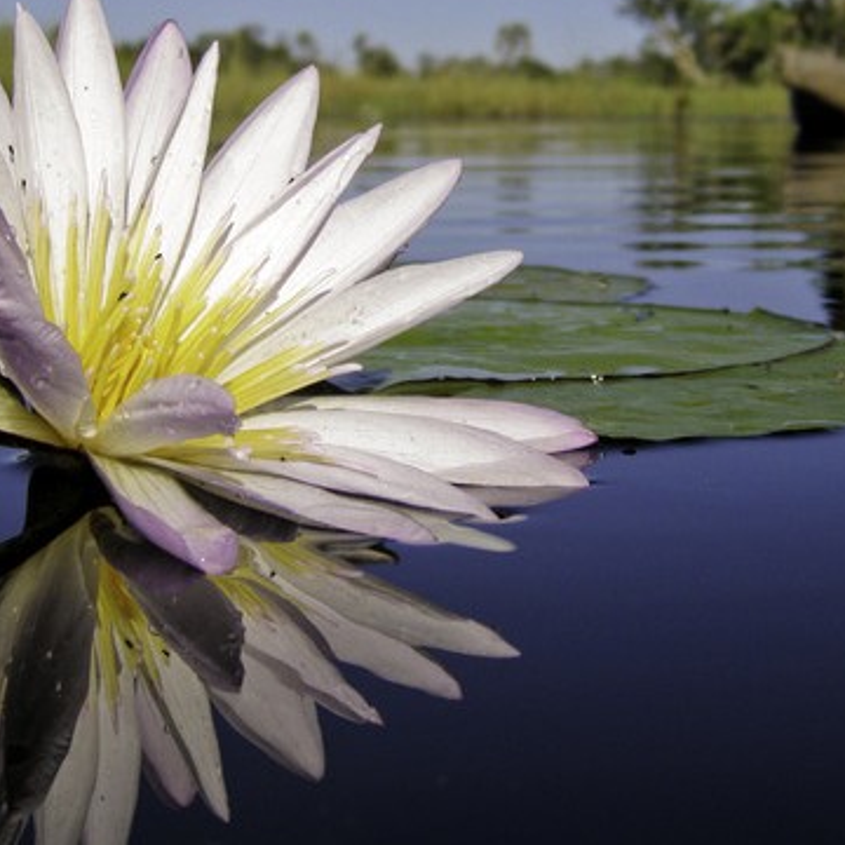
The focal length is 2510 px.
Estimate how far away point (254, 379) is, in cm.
38.7
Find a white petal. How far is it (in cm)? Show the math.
Position in the image: (428, 447)
Edges: (249, 416), (583, 477)
Size in the image = √((583 - 249)² + (477 - 416)²) = 340 px
Actual size ≈ 5.1 cm
Distance = focal length · actual size / size in the image = 2510 · 5.1 / 340 = 37.6 cm
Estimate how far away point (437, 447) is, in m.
0.375
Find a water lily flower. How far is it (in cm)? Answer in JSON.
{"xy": [163, 289], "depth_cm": 37.8}
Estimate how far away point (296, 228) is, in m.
0.396
